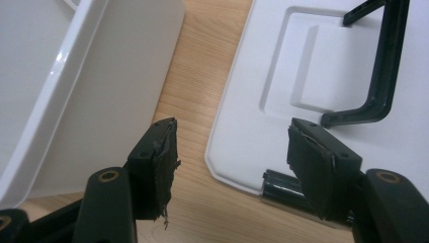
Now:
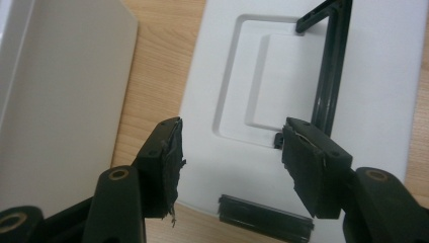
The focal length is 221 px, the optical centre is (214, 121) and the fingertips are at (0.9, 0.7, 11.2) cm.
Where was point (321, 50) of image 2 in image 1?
[373, 41]
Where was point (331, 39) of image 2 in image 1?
[386, 31]
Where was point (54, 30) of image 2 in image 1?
out of view
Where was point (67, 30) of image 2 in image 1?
out of view
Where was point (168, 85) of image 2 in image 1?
[210, 69]
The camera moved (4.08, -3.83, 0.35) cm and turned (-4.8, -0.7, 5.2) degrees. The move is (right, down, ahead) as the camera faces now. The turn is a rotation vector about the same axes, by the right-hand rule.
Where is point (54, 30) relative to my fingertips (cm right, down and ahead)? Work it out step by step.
Match in image 1: out of view, so can't triangulate
Estimated depth ≈ 14.8 cm
Right of the camera ≈ -10.9 cm
Down from the camera ≈ -6.1 cm
From the fingertips = (right, down, depth) - fingertips = (-10.9, -6.1, 14.8) - (0.9, 0.7, 11.2) = (-11.8, -6.8, 3.6) cm
If I closed now, would that point be between the fingertips? no
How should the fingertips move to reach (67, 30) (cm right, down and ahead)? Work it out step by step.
Match in image 1: out of view, so can't triangulate
Estimated depth ≈ 15.7 cm
Right of the camera ≈ -10.6 cm
Down from the camera ≈ -6.5 cm
From the fingertips = (right, down, depth) - fingertips = (-10.6, -6.5, 15.7) - (0.9, 0.7, 11.2) = (-11.5, -7.2, 4.5) cm
If I closed now, would that point be between the fingertips? no
